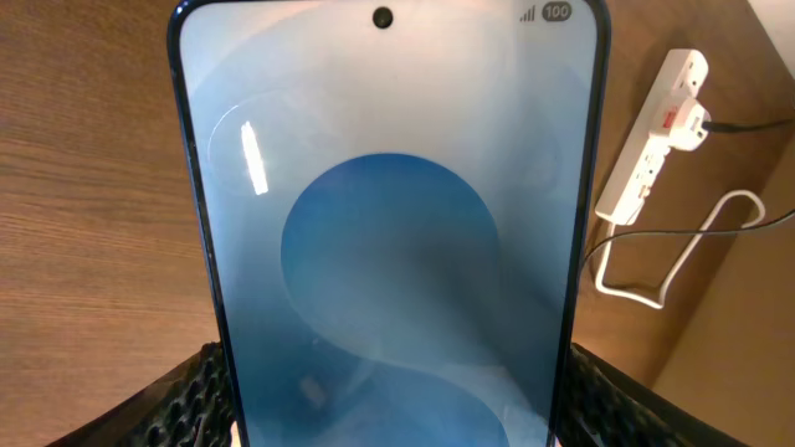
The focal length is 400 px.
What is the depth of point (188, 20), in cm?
6.5
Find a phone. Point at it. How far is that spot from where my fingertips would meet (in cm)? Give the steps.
Where the fingertips would meet: at (394, 366), depth ~ 9.5 cm
Phone: at (390, 117), depth ~ 7.1 cm
Forward = object depth - fingertip depth = 7.1 - 9.5 = -2.4 cm
Right of the fingertips ~ 0.0 cm
Down from the fingertips ~ -5.3 cm
Total distance = sqrt(forward**2 + right**2 + down**2) = sqrt((-2.4)**2 + 0.0**2 + (-5.3)**2) = 5.8 cm
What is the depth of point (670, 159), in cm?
54.1
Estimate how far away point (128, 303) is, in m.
0.268
